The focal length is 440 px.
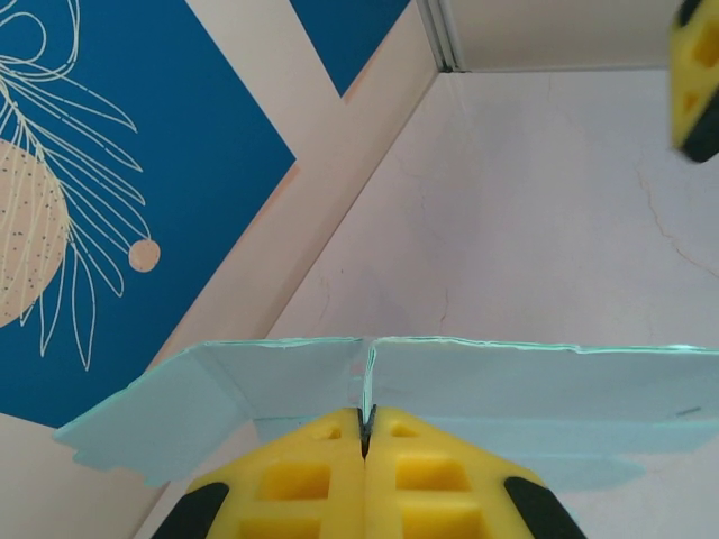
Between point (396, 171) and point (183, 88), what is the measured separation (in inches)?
13.62

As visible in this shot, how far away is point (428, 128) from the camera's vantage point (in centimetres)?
73.4

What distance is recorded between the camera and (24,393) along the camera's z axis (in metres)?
0.413

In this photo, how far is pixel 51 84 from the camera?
378 mm

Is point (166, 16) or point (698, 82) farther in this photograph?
point (166, 16)

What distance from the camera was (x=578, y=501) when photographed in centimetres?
37.9

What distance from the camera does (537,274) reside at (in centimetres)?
51.1

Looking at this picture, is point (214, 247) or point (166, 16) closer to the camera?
point (166, 16)

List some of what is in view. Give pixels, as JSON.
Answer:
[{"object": "paper box", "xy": [517, 387]}]

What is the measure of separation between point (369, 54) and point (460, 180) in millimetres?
244

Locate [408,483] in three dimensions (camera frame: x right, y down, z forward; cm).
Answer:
(0.8, 3.5, 7.2)

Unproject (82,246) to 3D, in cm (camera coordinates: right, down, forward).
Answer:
(-26.9, -2.2, 42.5)

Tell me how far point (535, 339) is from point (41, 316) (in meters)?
0.492

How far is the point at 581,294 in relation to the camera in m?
0.477

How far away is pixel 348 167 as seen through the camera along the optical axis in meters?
0.699

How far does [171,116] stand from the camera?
463 millimetres

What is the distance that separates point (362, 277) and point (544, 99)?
15.22 inches

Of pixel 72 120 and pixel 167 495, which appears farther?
pixel 167 495
